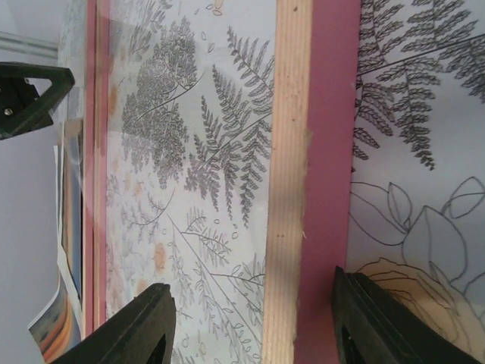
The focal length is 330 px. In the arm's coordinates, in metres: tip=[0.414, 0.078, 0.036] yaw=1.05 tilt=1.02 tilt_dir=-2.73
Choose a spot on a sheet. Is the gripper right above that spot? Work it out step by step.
Sheet: pixel (458, 212)
Where the gripper would land: (278, 295)
Offset right in the image ≈ 0.046 m
Offset up in the image ≈ 0.026 m
Image right, in the arm's axes = (cos(yaw), sin(yaw)) = (cos(1.05), sin(1.05)) = (0.498, 0.867)
Image up, in the arm's axes = (-sin(yaw), cos(yaw)) = (-0.867, 0.498)
Move = offset right × image right + offset up × image up = 0.046 × (0.498, 0.867) + 0.026 × (-0.867, 0.498) = (0.000, 0.053) m
New position = tip + move = (0.414, 0.078) + (0.000, 0.053) = (0.414, 0.131) m
Distance to move = √(0.000² + 0.053²) = 0.053 m
Lined up (within 0.02 m)? 0.053 ≥ 0.02, so no
